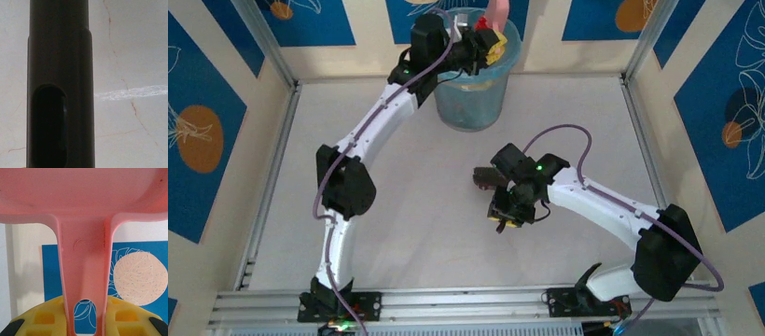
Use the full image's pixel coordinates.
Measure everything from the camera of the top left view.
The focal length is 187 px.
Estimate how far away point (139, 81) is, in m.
0.153
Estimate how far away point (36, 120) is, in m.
0.058
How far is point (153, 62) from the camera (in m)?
0.142
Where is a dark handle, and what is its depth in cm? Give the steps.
Location: (57, 91)
Opposite edges: (27, 110), (93, 110)
Apparent size = 93 - 27 = 66 px
True size ~ 2.0 cm
Depth = focal length * true size / apparent size = 187 * 2.0 / 66 = 5.7 cm
